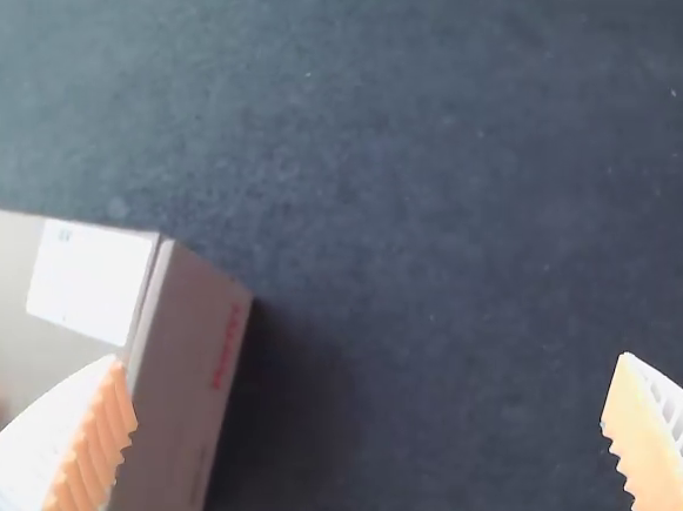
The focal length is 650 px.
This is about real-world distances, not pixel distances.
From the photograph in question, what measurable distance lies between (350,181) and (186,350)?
0.424ft

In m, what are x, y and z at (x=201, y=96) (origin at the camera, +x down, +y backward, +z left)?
(-0.102, -0.397, 0.090)

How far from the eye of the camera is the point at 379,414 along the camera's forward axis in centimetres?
30.2

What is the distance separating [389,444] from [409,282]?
0.08 m

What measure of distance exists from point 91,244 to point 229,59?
188 mm

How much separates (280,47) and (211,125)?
67 millimetres

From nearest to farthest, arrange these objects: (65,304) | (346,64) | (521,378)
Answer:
(65,304)
(521,378)
(346,64)

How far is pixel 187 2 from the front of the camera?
436mm

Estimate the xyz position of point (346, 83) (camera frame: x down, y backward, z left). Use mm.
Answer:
(-101, -370, -2)

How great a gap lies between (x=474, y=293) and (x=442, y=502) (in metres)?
0.10

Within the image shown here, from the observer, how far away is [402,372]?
1.002 ft

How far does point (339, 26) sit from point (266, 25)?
0.171 feet

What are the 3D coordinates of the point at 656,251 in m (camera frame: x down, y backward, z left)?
(-0.003, -0.289, -0.156)

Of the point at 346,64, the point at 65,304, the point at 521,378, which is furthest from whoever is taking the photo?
the point at 346,64

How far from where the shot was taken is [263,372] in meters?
0.32

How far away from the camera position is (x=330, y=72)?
37.6 cm

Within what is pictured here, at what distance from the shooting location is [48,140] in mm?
429

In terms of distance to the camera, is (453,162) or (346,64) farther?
(346,64)

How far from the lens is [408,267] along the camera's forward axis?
322 mm

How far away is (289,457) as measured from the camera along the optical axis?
1.005 feet

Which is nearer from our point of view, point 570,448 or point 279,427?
point 570,448

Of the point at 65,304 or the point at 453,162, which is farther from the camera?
the point at 453,162

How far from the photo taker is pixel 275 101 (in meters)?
0.38
